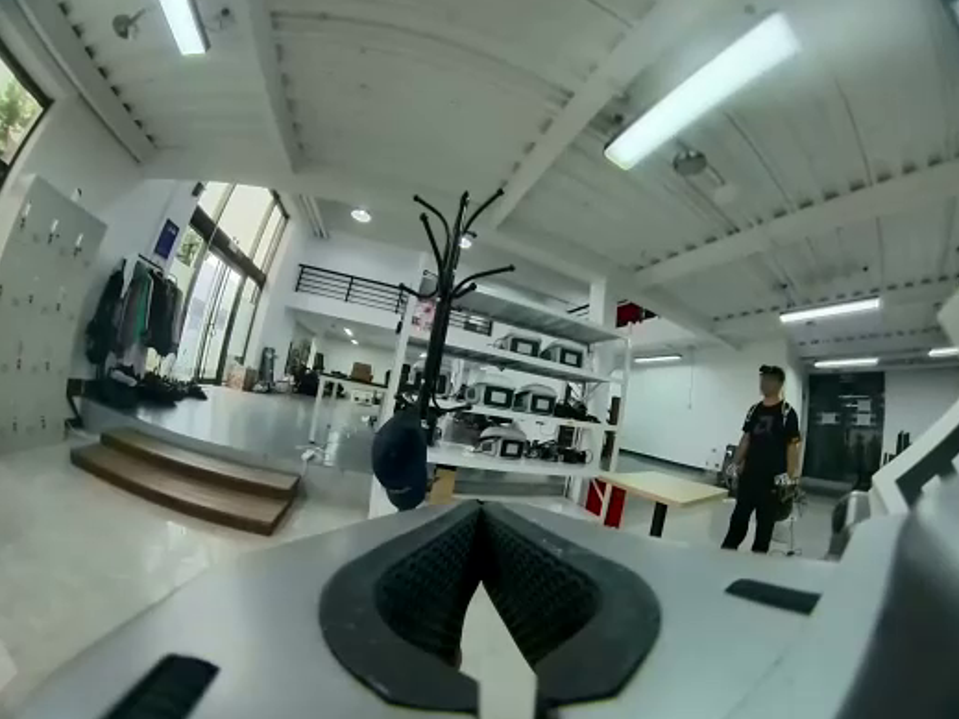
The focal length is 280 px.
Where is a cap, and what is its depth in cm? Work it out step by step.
Pixel: (400, 451)
Edges: (371, 460), (425, 457)
Size in pixels = sqrt((425 - 371)**2 + (460 - 457)**2) = 54 px
Real size ~ 12.7 cm
Depth = focal length * real size / size in pixels = 280 * 12.7 / 54 = 65.9 cm
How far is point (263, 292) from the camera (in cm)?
518.7
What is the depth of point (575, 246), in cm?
277.2
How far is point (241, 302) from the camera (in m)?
4.539
